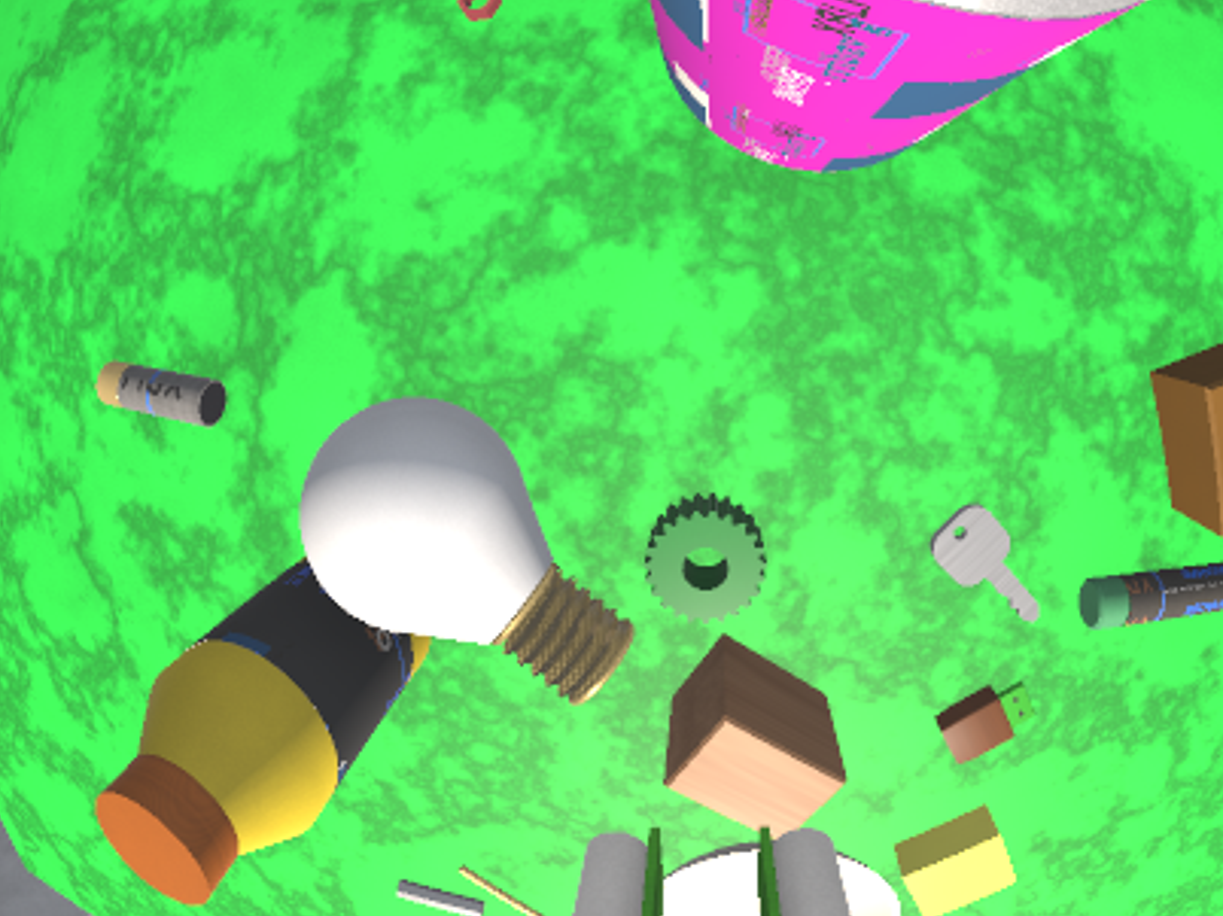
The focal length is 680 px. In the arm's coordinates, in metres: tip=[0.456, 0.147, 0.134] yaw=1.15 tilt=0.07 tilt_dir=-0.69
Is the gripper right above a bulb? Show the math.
Bulb: at (448, 543)
Spot straight below the gripper: (711, 627)
Error right in the image: about -0.052 m
Error up in the image: about 0.045 m
Image right, in the arm's axes = (cos(yaw), sin(yaw)) = (cos(1.15), sin(1.15)) = (0.408, 0.913)
Image up, in the arm's axes = (-sin(yaw), cos(yaw)) = (-0.913, 0.408)
Move = error right * image right + error up * image up = -0.052 * (0.408, 0.913) + 0.045 * (-0.913, 0.408) = (-0.062, -0.029) m
Goal = tip + move = (0.456, 0.147) + (-0.062, -0.029) = (0.394, 0.118) m
Distance to move = sqrt((-0.062)^2 + (-0.029)^2) = 0.068 m
Lined up (within 0.02 m)? 0.068 >= 0.02, so no
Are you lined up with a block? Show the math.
Block: at (752, 741)
Spot straight below the gripper: (711, 627)
Error right in the image: about 0.010 m
Error up in the image: about -0.009 m
Image right, in the arm's axes = (cos(yaw), sin(yaw)) = (cos(1.15), sin(1.15)) = (0.408, 0.913)
Image up, in the arm's axes = (-sin(yaw), cos(yaw)) = (-0.913, 0.408)
Move = error right * image right + error up * image up = 0.010 * (0.408, 0.913) + (-0.009) * (-0.913, 0.408) = (0.012, 0.005) m
Goal = tip + move = (0.456, 0.147) + (0.012, 0.005) = (0.468, 0.152) m
Distance to move = sqrt(0.012^2 + 0.005^2) = 0.013 m
Lined up (within 0.02 m)? 0.013 < 0.02, so yes
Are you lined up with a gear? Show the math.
Gear: at (704, 582)
Spot straight below the gripper: (711, 627)
Error right in the image: about -0.002 m
Error up in the image: about 0.019 m
Image right, in the arm's axes = (cos(yaw), sin(yaw)) = (cos(1.15), sin(1.15)) = (0.408, 0.913)
Image up, in the arm's axes = (-sin(yaw), cos(yaw)) = (-0.913, 0.408)
Move = error right * image right + error up * image up = -0.002 * (0.408, 0.913) + 0.019 * (-0.913, 0.408) = (-0.018, 0.006) m
Goal = tip + move = (0.456, 0.147) + (-0.018, 0.006) = (0.438, 0.153) m
Distance to move = sqrt((-0.018)^2 + 0.006^2) = 0.019 m
Lined up (within 0.02 m)? 0.019 < 0.02, so yes
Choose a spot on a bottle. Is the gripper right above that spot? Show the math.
Bottle: at (250, 734)
Spot straight below the gripper: (711, 627)
Error right in the image: about -0.092 m
Error up in the image: about 0.016 m (as if seen from straight overhead; perspective puts the point's pixel below the landing spot)
Image right, in the arm's axes = (cos(yaw), sin(yaw)) = (cos(1.15), sin(1.15)) = (0.408, 0.913)
Image up, in the arm's axes = (-sin(yaw), cos(yaw)) = (-0.913, 0.408)
Move = error right * image right + error up * image up = -0.092 * (0.408, 0.913) + 0.016 * (-0.913, 0.408) = (-0.052, -0.077) m
Goal = tip + move = (0.456, 0.147) + (-0.052, -0.077) = (0.404, 0.070) m
Distance to move = sqrt((-0.052)^2 + (-0.077)^2) = 0.093 m
Lined up (within 0.02 m)? 0.093 >= 0.02, so no
